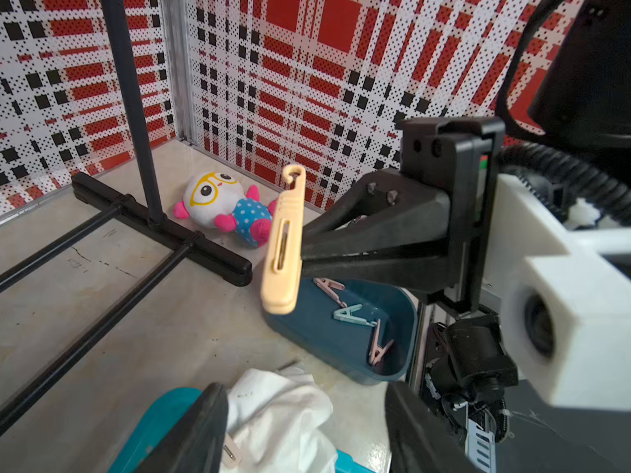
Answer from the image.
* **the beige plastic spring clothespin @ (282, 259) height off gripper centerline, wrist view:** up 1.2 inches
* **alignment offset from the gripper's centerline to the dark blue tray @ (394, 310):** right 6.3 inches / down 9.3 inches
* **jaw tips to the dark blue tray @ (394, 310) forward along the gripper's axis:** 12.7 inches
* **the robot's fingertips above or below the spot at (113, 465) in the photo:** above
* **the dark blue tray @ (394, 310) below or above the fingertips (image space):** above
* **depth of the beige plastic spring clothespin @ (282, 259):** 4.4 inches
